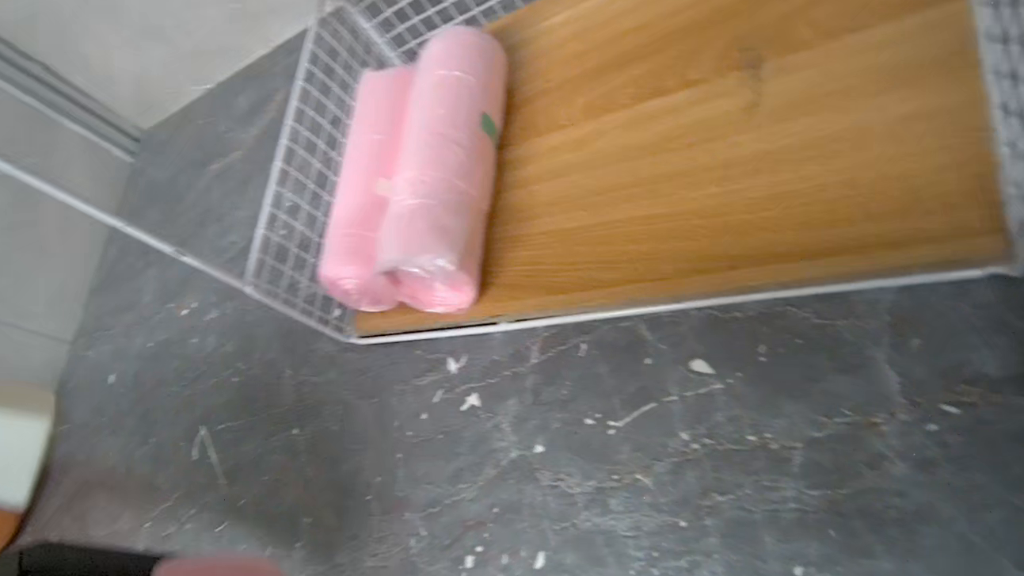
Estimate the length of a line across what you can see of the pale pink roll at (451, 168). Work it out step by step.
Actual size ≈ 4.8 cm
Opposite edges: (396, 161), (494, 175)
Size in the image = √((494 − 396)² + (175 − 161)²) = 99 px
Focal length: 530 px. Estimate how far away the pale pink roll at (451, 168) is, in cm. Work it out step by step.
Depth = focal length × actual size / size in the image = 530 × 4.8 / 99 = 25.7 cm
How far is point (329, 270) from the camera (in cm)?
28.0
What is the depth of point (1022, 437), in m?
0.156
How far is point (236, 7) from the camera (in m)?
0.538
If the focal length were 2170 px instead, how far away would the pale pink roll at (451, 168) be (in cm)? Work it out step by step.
Depth = focal length × actual size / size in the image = 2170 × 4.8 / 99 = 105.2 cm
